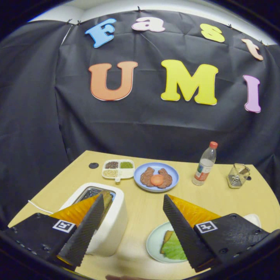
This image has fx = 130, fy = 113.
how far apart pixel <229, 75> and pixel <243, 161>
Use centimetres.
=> The real-world distance between pixel <229, 75> and pixel <243, 161> is approximately 77.0 centimeters.
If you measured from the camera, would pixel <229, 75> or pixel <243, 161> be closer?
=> From the camera's viewpoint, the closer of pixel <229, 75> and pixel <243, 161> is pixel <229, 75>.
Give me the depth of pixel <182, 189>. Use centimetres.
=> The camera's distance to pixel <182, 189> comes out to 48.9 centimeters.
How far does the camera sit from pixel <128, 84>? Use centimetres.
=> The camera's distance to pixel <128, 84> comes out to 69.1 centimeters.
